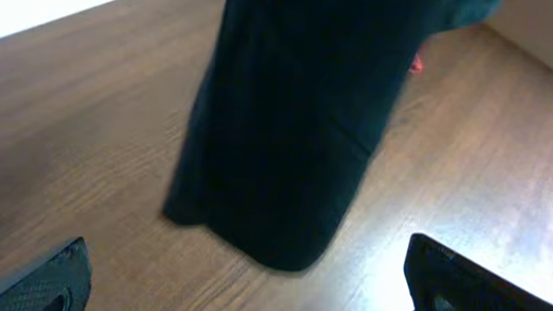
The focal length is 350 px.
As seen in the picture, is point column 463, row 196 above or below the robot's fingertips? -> above
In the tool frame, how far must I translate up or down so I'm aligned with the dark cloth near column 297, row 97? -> up: 3.7 cm
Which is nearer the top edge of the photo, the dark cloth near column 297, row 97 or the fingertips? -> the dark cloth near column 297, row 97
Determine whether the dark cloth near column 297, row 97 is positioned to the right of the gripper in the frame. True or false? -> true
